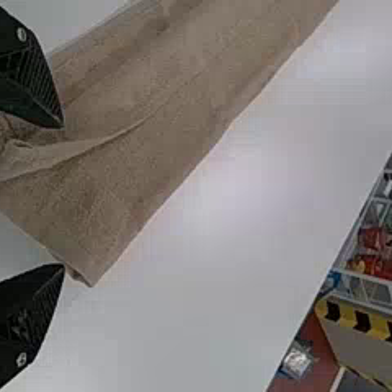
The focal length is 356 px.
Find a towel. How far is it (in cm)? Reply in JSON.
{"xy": [120, 164], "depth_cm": 29.5}
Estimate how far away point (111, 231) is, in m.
0.289
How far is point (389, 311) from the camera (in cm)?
170.2
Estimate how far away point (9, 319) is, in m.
0.143
